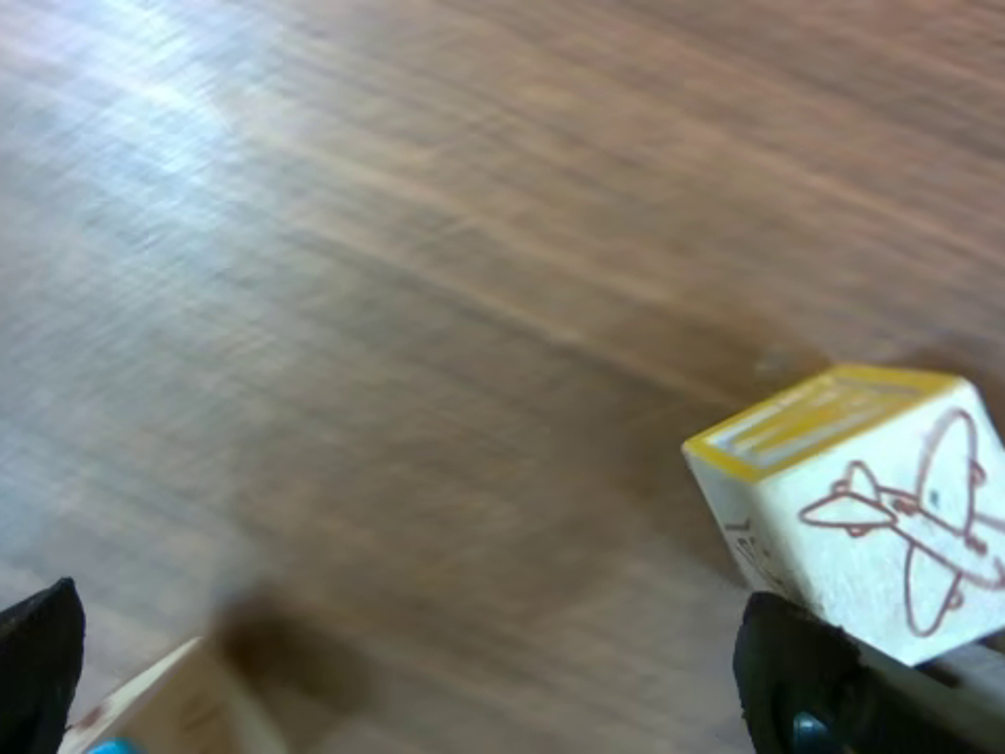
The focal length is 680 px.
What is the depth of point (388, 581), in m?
0.120
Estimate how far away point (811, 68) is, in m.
0.106
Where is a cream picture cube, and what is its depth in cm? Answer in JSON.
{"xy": [861, 482], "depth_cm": 8.3}
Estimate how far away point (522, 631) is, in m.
0.119
